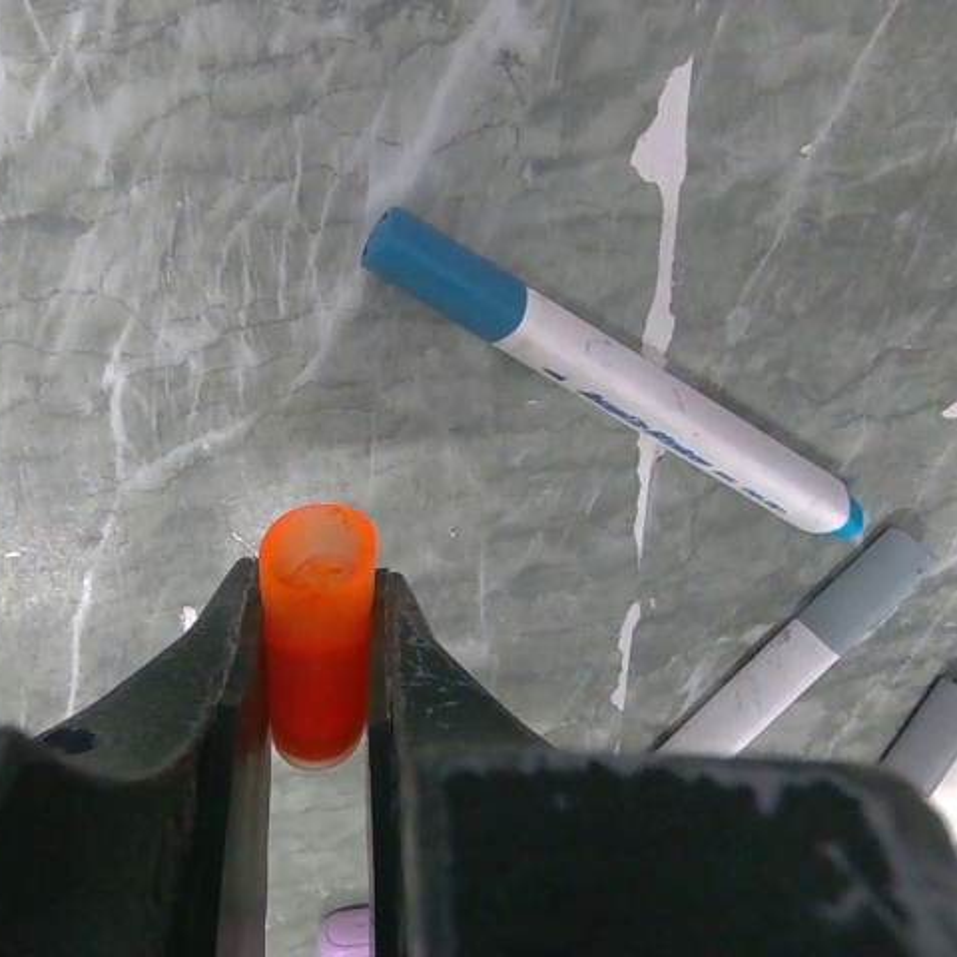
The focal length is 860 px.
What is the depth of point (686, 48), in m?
0.152
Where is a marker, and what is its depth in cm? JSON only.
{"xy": [413, 254], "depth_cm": 15.3}
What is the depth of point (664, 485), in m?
0.187
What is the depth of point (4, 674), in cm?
19.1
